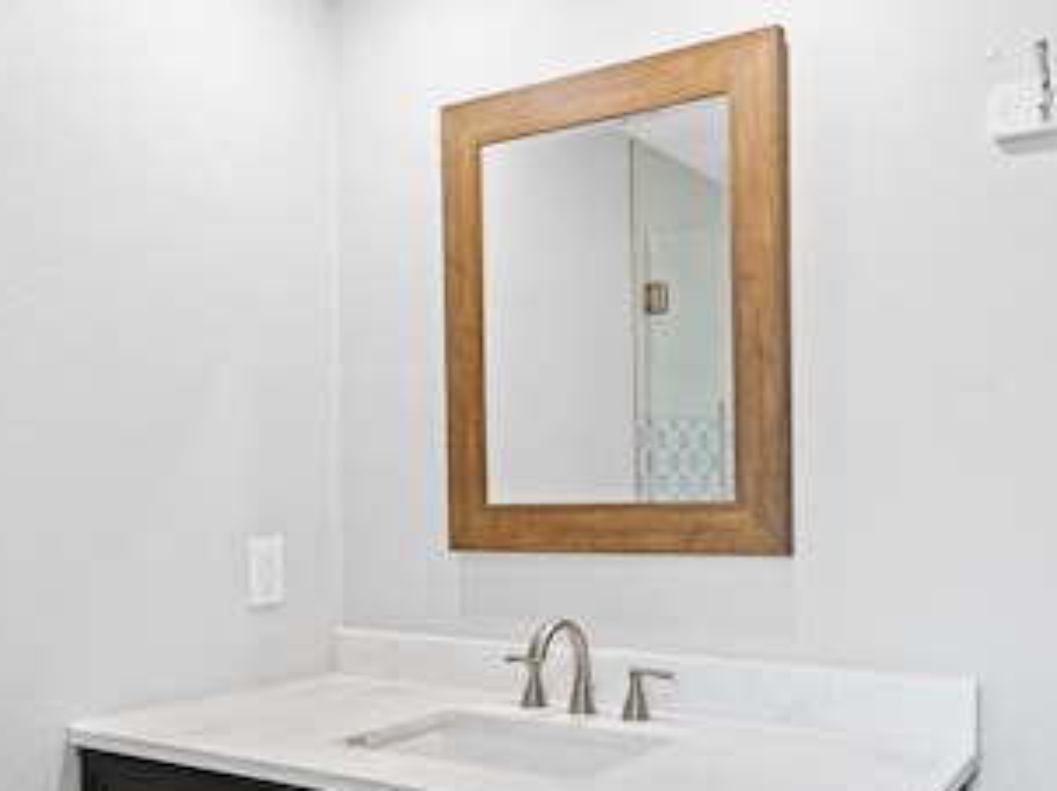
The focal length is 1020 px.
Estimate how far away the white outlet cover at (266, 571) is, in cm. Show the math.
Edges: (266, 535), (267, 608)
Real span ≈ 14.1 cm
Apparent span = √((267 - 266)² + (608 - 535)²) = 73 px
Depth = focal length × real span / apparent span = 1020 × 14.1 / 73 = 197.0 cm
